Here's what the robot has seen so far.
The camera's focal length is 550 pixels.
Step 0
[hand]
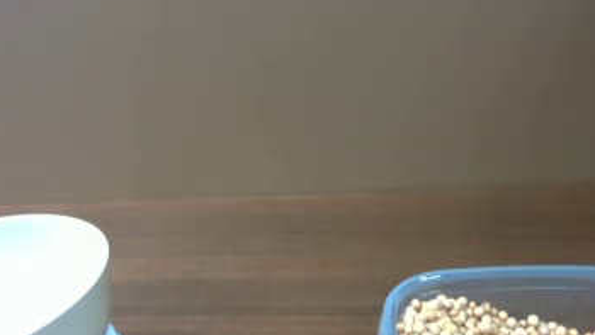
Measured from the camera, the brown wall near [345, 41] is 56.8 centimetres away.
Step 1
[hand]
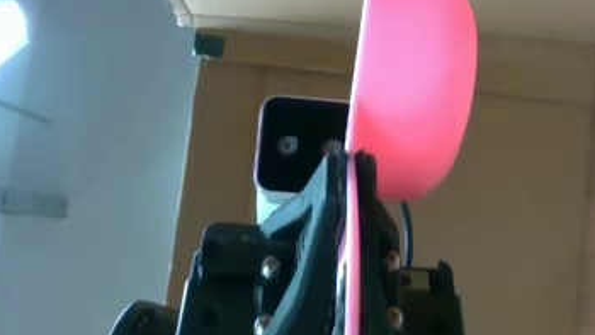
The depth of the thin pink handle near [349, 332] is 13.1 centimetres.
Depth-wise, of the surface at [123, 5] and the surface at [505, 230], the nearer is the surface at [505, 230].
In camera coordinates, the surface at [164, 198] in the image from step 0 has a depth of 66.7 centimetres.
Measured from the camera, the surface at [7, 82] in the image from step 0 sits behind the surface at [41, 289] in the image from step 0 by 24.2 centimetres.
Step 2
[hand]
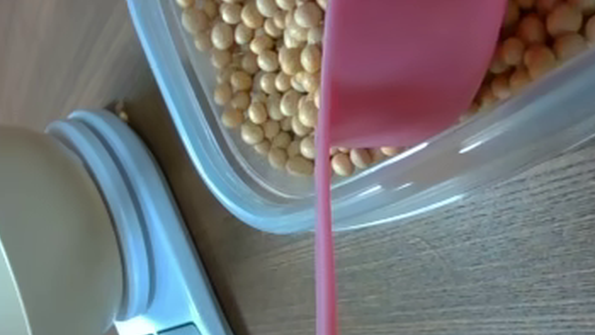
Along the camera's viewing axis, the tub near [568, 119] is 8.3 centimetres out.
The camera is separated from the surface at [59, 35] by 42.9 centimetres.
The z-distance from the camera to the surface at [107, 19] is 36.3 centimetres.
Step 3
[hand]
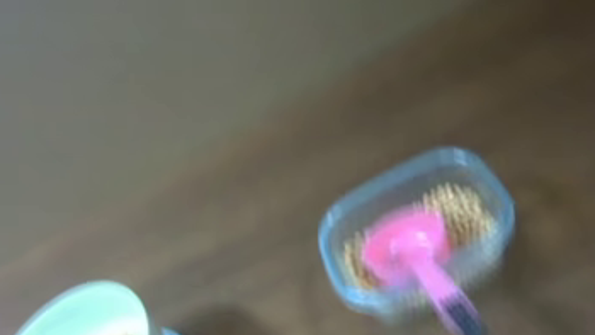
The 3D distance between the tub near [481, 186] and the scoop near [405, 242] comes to 8.6 centimetres.
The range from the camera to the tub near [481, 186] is 46.9 centimetres.
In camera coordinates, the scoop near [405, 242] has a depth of 45.2 centimetres.
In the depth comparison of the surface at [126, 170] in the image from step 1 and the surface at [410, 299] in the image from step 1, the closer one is the surface at [410, 299] in the image from step 1.
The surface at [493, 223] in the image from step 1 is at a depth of 92.6 centimetres.
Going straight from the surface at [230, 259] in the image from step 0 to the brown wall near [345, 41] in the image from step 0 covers 24.6 centimetres.
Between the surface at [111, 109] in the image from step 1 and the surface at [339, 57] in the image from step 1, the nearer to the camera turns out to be the surface at [339, 57] in the image from step 1.
